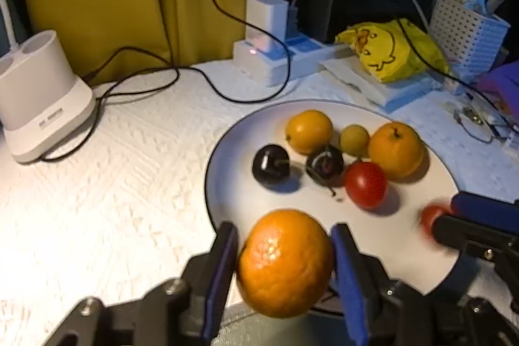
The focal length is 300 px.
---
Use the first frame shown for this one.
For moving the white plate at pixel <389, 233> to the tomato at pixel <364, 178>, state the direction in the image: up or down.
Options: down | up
up

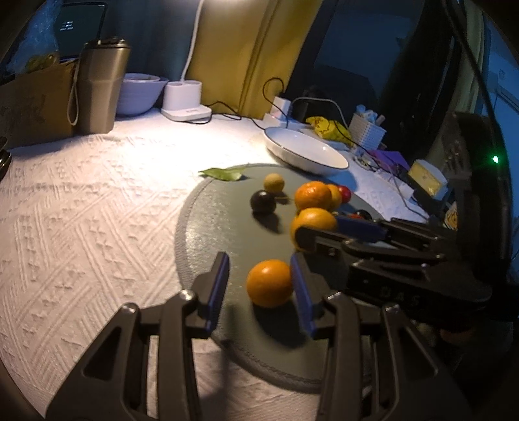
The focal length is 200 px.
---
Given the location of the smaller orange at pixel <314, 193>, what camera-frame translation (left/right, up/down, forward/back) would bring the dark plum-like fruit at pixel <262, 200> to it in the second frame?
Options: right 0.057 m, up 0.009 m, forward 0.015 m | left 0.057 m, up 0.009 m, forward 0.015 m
right 0.057 m, up 0.009 m, forward 0.015 m

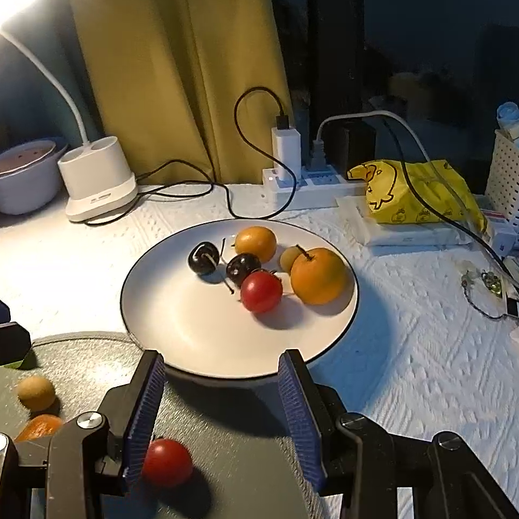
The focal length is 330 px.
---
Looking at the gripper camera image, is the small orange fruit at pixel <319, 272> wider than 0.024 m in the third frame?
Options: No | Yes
Yes

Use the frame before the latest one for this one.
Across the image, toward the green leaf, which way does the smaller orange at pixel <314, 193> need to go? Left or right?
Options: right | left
left

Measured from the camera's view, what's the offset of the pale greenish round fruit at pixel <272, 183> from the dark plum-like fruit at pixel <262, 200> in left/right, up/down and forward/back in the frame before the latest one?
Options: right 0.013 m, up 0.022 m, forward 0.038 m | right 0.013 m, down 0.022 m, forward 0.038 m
right 0.013 m, up 0.022 m, forward 0.038 m

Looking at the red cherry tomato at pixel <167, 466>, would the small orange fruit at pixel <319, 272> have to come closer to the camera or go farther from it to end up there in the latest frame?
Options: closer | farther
closer

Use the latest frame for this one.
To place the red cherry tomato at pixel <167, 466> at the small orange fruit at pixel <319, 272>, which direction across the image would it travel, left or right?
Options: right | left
right

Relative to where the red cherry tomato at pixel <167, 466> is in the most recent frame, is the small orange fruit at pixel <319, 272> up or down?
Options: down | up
up

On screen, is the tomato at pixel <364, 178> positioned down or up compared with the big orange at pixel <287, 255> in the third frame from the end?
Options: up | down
up

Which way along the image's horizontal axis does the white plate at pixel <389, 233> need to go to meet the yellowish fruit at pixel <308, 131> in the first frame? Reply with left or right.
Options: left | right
left

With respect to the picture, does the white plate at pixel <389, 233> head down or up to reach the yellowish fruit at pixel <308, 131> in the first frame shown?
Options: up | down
up

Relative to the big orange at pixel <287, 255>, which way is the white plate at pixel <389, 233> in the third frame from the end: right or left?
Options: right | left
right

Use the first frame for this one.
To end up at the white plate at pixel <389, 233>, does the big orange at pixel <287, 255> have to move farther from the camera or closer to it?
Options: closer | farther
farther

